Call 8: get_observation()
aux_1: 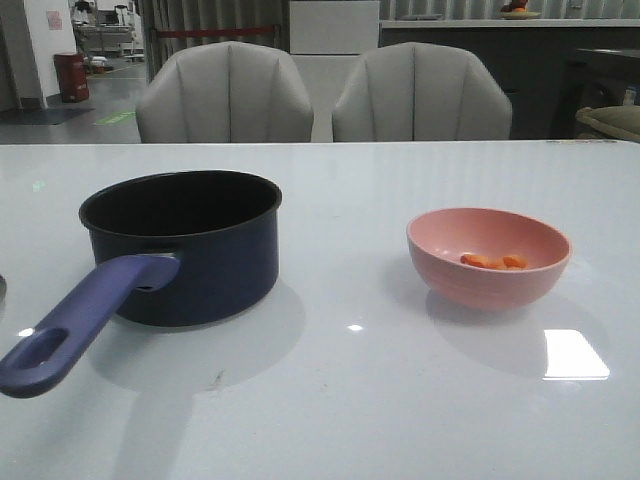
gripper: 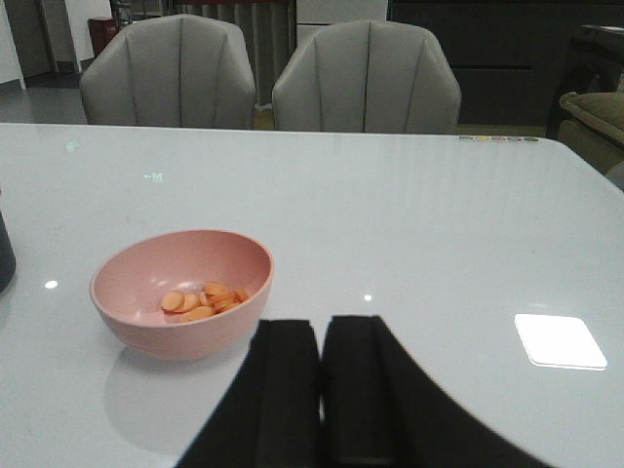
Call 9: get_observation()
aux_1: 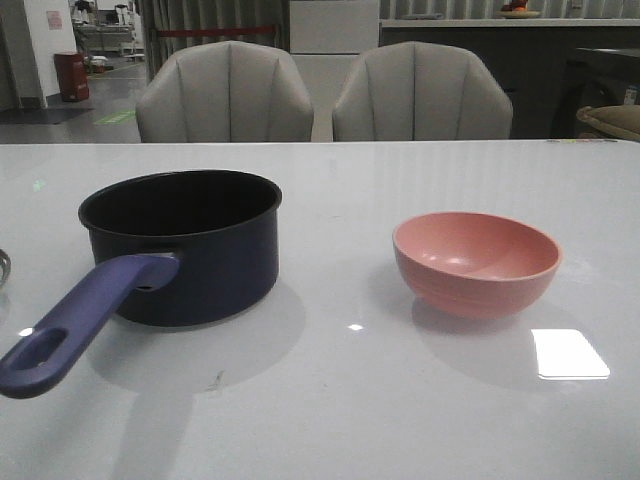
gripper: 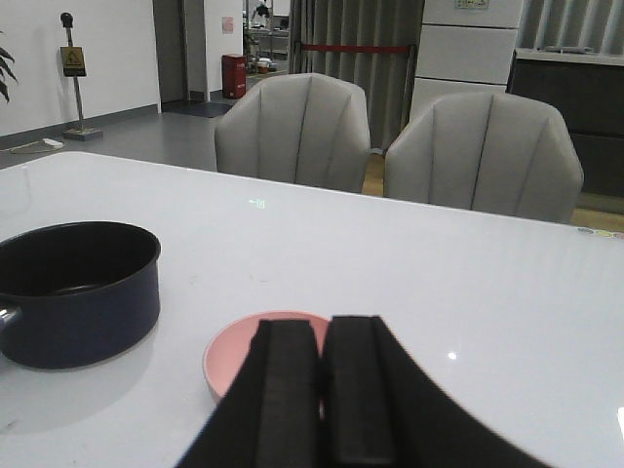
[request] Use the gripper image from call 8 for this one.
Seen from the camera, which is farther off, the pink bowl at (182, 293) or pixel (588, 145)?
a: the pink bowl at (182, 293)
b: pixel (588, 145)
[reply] b
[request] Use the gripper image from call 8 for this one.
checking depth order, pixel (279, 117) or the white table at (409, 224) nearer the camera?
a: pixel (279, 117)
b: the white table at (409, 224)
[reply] b
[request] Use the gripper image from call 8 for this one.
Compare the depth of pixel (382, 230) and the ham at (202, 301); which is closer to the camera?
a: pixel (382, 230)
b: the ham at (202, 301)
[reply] b
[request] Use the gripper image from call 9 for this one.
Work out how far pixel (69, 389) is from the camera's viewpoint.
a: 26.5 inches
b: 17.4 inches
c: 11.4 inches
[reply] b
